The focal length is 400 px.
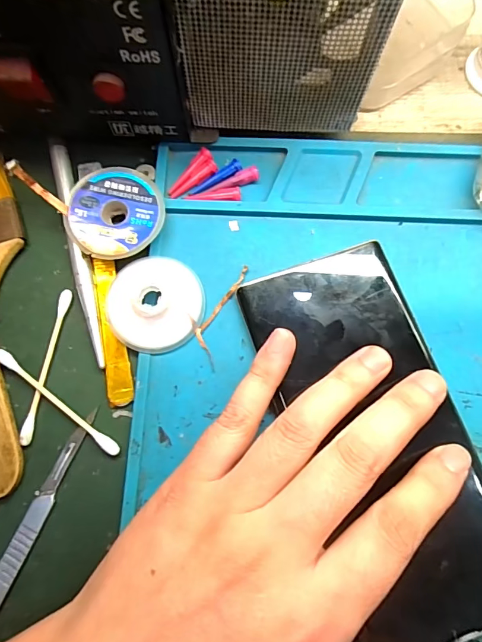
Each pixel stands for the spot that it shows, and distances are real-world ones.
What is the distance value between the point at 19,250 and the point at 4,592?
0.486 feet

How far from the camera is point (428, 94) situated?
0.716 ft

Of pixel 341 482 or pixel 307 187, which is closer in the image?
pixel 341 482

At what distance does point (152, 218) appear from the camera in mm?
188

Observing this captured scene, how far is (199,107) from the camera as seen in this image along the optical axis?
188 mm

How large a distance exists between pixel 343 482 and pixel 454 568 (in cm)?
6.8

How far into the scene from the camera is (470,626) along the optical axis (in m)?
0.156

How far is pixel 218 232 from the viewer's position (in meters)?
0.197

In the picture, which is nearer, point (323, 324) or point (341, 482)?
point (341, 482)

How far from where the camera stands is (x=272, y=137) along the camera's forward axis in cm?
20.4

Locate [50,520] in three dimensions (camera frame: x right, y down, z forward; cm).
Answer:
(-8.2, 8.5, 17.5)

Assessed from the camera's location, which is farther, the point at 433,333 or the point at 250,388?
the point at 433,333

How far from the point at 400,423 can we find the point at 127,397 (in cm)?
11.5

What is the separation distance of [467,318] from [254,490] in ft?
0.413

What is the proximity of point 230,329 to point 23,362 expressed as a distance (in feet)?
0.313

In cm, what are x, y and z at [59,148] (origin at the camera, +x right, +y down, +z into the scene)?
(-9.0, -8.6, 20.0)

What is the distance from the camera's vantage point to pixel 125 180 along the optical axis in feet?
0.631

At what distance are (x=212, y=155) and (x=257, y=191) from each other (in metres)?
0.029

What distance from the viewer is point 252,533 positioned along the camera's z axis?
134mm

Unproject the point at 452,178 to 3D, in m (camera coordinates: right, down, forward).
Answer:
(0.106, -0.071, 0.200)

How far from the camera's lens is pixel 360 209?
0.195 m

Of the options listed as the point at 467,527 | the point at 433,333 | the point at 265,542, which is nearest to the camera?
the point at 265,542

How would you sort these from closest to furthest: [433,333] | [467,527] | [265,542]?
1. [265,542]
2. [467,527]
3. [433,333]
